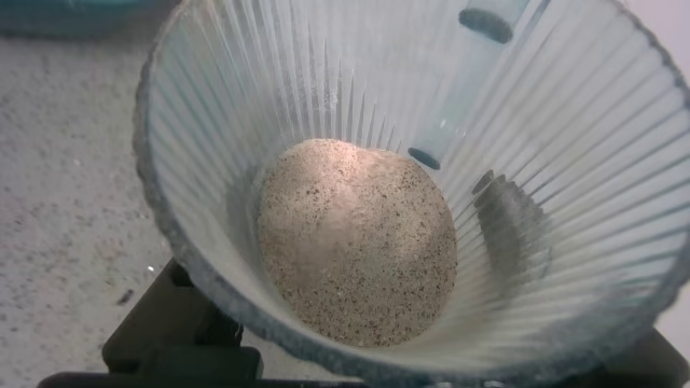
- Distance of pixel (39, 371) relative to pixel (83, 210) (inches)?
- 3.5 inches or so.
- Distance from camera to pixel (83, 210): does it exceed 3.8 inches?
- Yes.
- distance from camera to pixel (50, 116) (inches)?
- It's 8.4 inches away.
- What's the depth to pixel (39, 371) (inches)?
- Estimated at 7.2 inches.
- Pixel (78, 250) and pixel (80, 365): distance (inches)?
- I get 2.6 inches.
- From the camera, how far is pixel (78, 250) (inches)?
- It's roughly 8.1 inches from the lens.
